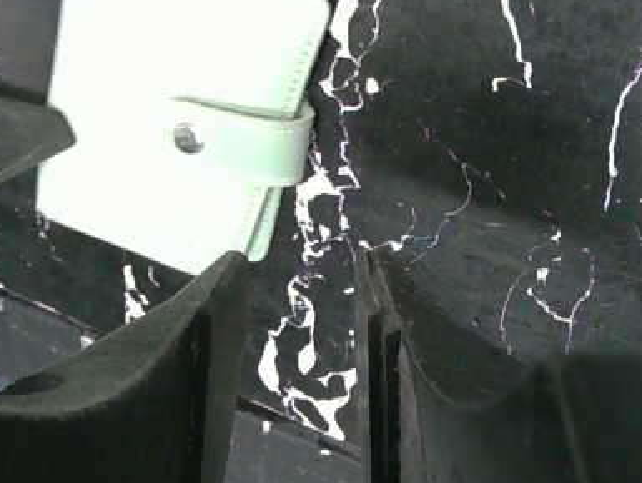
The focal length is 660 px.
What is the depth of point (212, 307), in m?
0.11
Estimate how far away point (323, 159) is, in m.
0.20
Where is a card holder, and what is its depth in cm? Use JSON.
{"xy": [192, 30], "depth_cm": 18.0}
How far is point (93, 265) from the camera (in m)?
0.27
